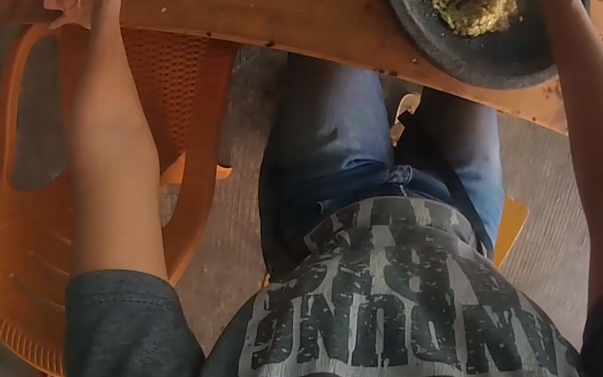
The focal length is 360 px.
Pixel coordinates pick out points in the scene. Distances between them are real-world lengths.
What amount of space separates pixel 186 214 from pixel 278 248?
0.614 ft

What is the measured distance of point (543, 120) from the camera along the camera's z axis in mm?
368

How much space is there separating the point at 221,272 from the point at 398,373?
0.943 meters

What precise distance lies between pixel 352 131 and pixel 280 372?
0.343m

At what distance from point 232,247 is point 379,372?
908 mm

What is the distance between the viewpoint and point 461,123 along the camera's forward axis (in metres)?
0.478

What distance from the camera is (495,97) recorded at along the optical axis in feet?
1.195

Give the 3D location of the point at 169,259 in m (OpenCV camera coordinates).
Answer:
(-0.213, 0.110, 0.533)

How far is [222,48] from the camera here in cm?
50.0

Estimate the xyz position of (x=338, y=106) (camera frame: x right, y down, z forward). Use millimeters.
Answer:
(48, -109, 466)

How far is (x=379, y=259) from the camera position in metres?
0.241

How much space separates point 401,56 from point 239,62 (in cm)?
65.1

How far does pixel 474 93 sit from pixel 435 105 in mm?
152

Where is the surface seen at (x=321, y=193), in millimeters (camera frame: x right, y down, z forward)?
(26, 7, 450)

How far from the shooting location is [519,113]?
0.369 metres

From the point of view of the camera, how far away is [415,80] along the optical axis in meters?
0.373

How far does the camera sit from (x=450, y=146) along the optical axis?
0.476 metres

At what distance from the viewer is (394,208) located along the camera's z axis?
0.385 meters
